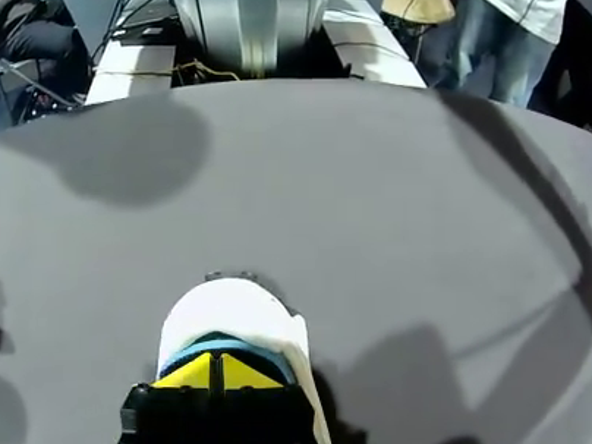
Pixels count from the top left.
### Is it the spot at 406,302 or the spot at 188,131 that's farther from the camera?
the spot at 188,131

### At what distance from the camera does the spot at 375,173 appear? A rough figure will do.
28 centimeters

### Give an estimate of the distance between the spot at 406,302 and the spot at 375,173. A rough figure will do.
12 centimeters

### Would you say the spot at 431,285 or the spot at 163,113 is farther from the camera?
the spot at 163,113

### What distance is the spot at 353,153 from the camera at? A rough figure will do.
29 centimeters

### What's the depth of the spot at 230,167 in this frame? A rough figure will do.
27 centimeters

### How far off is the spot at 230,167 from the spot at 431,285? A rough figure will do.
20 centimeters

